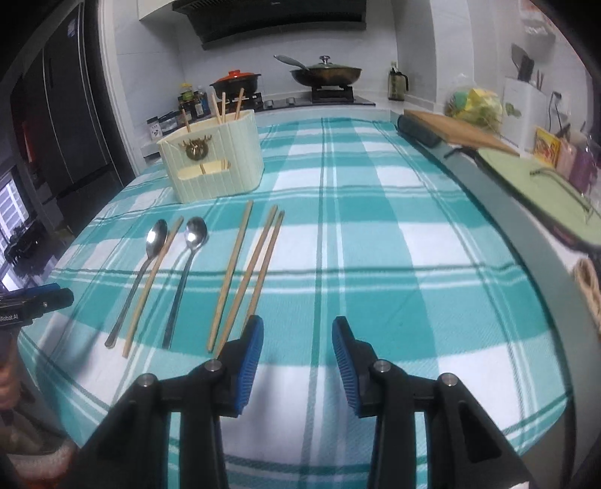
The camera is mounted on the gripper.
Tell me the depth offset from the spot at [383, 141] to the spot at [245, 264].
-0.262 metres
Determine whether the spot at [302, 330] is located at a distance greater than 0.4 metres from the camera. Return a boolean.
false
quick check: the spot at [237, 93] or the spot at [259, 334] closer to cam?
the spot at [259, 334]
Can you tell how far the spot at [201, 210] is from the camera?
0.344 metres
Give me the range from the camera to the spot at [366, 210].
0.290 metres
